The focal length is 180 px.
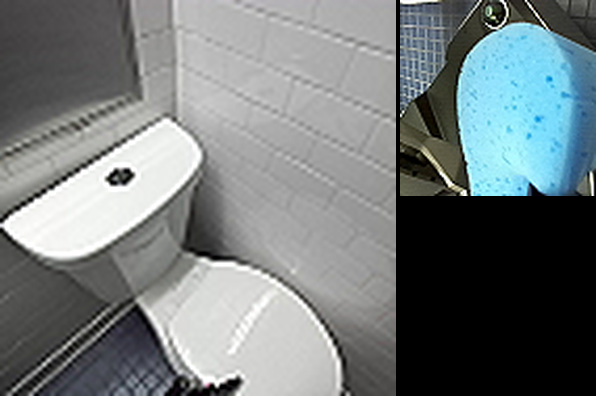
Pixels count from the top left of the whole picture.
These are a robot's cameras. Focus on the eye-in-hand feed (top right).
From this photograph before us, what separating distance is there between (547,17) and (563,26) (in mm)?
46

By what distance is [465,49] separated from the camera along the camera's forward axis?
15.66 inches

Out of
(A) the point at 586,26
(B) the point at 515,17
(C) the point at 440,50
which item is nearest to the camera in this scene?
(B) the point at 515,17

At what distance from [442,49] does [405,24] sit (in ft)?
0.93

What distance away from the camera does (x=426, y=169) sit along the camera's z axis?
32.4cm

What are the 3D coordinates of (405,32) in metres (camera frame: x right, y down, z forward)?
(-0.464, -0.331, 0.961)

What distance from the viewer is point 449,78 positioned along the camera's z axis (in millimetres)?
514

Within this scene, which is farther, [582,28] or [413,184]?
[582,28]

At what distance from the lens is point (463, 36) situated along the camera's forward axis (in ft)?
1.30

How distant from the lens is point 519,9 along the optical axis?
30.8 cm

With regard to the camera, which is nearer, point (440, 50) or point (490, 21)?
point (490, 21)

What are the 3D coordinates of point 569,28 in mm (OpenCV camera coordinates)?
(144, -139, 352)

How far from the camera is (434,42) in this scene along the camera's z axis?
855 mm

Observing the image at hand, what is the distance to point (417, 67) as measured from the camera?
3.176ft

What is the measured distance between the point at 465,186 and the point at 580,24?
506 mm

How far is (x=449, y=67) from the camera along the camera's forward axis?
51.3 centimetres

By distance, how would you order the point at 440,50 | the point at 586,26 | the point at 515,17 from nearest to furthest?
1. the point at 515,17
2. the point at 586,26
3. the point at 440,50

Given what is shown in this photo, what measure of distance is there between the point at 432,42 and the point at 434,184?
69.8 cm

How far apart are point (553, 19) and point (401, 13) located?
0.89m

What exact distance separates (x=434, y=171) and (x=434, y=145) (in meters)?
0.05

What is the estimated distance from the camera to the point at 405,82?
106.0 centimetres

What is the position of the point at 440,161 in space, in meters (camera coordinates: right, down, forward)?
(-0.099, 0.111, 0.325)

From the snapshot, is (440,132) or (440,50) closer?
(440,132)
